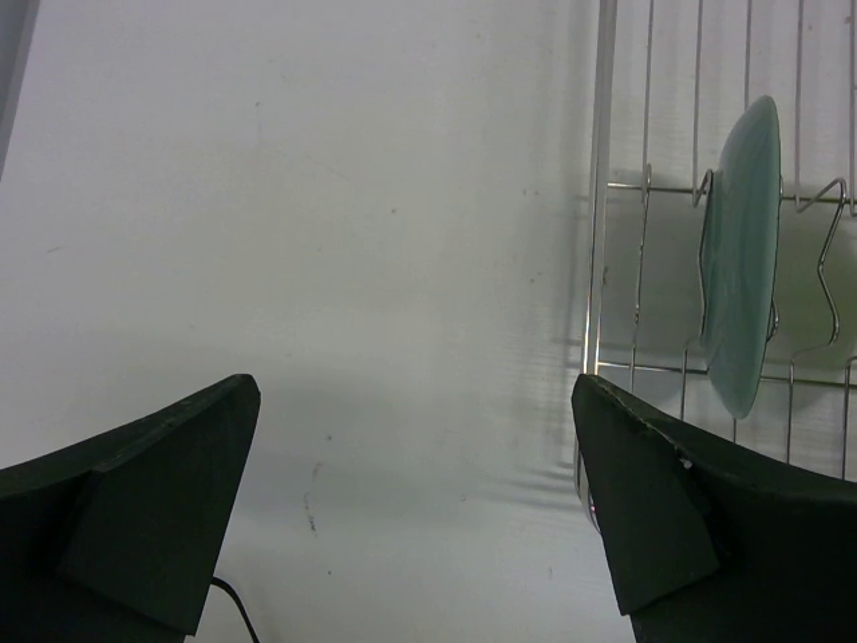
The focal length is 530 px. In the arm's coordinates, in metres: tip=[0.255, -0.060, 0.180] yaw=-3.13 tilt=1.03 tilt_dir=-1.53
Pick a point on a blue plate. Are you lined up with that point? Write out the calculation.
Blue plate: pixel (742, 208)
Going straight down, the gripper lands at: (441, 395)
Offset right in the picture ≈ 0.122 m
Offset up in the picture ≈ 0.067 m
Picture right, in the arm's axes = (cos(yaw), sin(yaw)) = (cos(-3.13), sin(-3.13)) = (-1.000, -0.012)
Picture up, in the arm's axes = (-sin(yaw), cos(yaw)) = (0.012, -1.000)
Move = offset right × picture right + offset up × picture up = 0.122 × (-1.000, -0.012) + 0.067 × (0.012, -1.000) = (-0.121, -0.068) m
Goal = tip + move = (0.255, -0.060) + (-0.121, -0.068) = (0.134, -0.128) m
Length of the move = √((-0.121)² + (-0.068)²) = 0.139 m
Lined up (within 0.02 m)? 0.139 ≥ 0.02, so no
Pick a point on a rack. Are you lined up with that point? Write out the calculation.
Rack: pixel (834, 193)
Going straight down, the gripper lands at: (441, 395)
Offset right in the picture ≈ 0.248 m
Offset up in the picture ≈ 0.121 m
Picture right, in the arm's axes = (cos(yaw), sin(yaw)) = (cos(-3.13), sin(-3.13)) = (-1.000, -0.012)
Picture up, in the arm's axes = (-sin(yaw), cos(yaw)) = (0.012, -1.000)
Move = offset right × picture right + offset up × picture up = 0.248 × (-1.000, -0.012) + 0.121 × (0.012, -1.000) = (-0.247, -0.124) m
Goal = tip + move = (0.255, -0.060) + (-0.247, -0.124) = (0.008, -0.184) m
Length of the move = √((-0.247)² + (-0.124)²) = 0.276 m
Lined up (within 0.02 m)? 0.276 ≥ 0.02, so no
